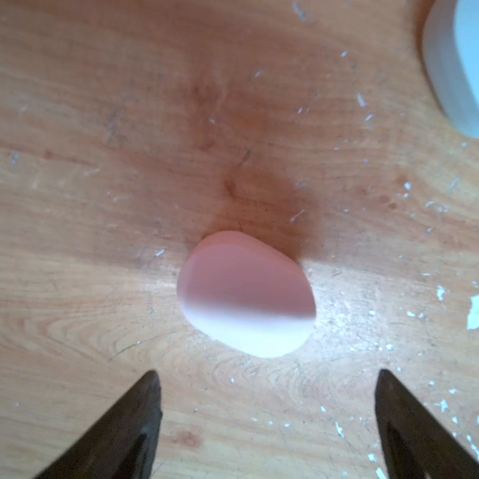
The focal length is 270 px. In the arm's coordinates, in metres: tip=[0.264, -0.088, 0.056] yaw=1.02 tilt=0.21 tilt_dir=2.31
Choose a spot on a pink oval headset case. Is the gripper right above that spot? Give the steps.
Pink oval headset case: pixel (246, 294)
Going straight down, the gripper lands at: (264, 349)
Offset right in the image ≈ -0.007 m
Offset up in the image ≈ 0.023 m
Image right, in the arm's axes = (cos(yaw), sin(yaw)) = (cos(1.02), sin(1.02)) = (0.523, 0.852)
Image up, in the arm's axes = (-sin(yaw), cos(yaw)) = (-0.852, 0.523)
Move = offset right × image right + offset up × image up = -0.007 × (0.523, 0.852) + 0.023 × (-0.852, 0.523) = (-0.023, 0.006) m
New position = tip + move = (0.264, -0.088) + (-0.023, 0.006) = (0.241, -0.082) m
Distance to move = √((-0.023)² + 0.006²) = 0.024 m
Lined up (within 0.02 m)? 0.024 ≥ 0.02, so no
